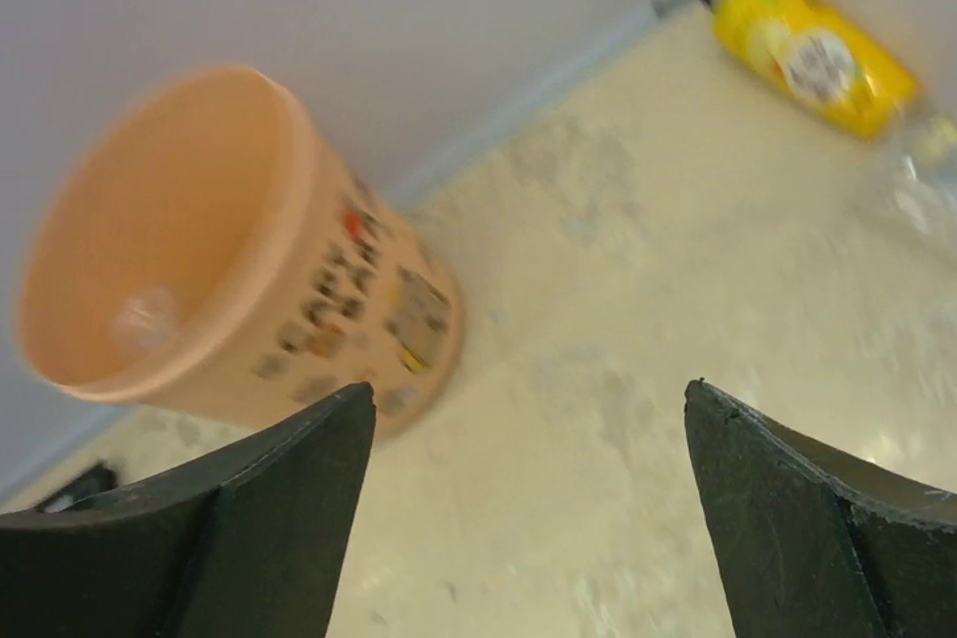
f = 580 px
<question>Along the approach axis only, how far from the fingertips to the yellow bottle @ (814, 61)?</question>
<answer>0.368 m.</answer>
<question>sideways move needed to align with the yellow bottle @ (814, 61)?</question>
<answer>0.221 m right.</answer>
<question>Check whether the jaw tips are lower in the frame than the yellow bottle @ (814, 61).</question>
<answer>Yes.</answer>
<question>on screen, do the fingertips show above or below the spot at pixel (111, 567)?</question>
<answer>Above.</answer>
